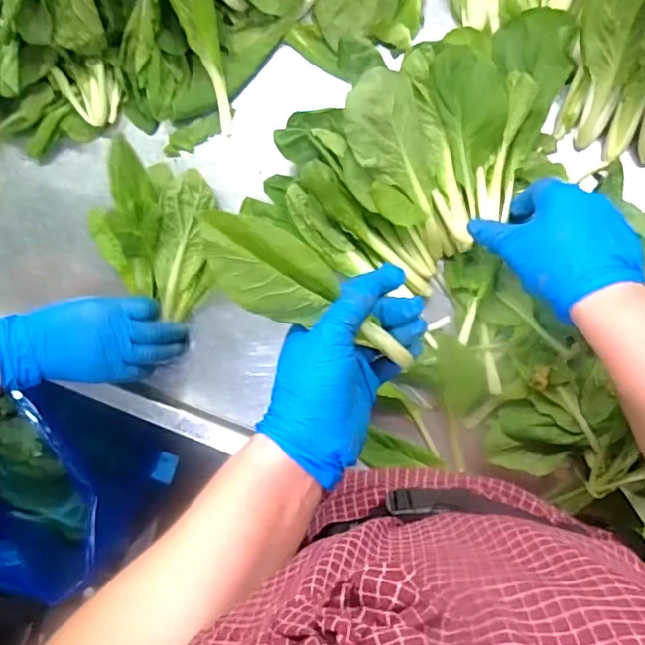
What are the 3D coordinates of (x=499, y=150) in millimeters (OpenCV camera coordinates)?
(148, -144, 468)

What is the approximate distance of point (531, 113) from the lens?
46.0 centimetres

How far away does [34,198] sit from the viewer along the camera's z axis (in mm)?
592

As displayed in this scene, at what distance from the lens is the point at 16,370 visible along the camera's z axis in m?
0.477

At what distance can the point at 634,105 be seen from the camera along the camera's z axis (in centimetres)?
45.3

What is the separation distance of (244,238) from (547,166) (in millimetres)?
302

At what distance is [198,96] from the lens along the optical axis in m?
0.558

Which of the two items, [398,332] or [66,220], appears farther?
[66,220]

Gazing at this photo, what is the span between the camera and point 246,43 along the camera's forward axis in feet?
1.807

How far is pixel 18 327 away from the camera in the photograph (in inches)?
18.76

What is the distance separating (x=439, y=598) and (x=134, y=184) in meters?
0.427

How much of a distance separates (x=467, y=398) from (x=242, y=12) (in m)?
0.423

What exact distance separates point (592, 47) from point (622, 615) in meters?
0.423

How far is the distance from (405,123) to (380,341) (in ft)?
0.629

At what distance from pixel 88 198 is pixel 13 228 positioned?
0.085 metres

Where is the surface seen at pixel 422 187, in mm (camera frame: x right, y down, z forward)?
(85, -115, 476)

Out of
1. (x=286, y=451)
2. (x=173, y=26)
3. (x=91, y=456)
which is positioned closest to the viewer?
(x=286, y=451)

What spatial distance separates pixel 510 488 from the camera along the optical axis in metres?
0.400

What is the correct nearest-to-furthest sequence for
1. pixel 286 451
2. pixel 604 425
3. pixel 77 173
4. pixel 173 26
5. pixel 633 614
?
pixel 633 614, pixel 286 451, pixel 604 425, pixel 173 26, pixel 77 173

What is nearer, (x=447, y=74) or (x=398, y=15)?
(x=447, y=74)

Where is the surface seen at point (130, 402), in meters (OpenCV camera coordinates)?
(-0.182, 0.076, 0.532)

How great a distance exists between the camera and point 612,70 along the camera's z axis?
1.454 ft

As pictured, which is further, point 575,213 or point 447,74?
point 447,74
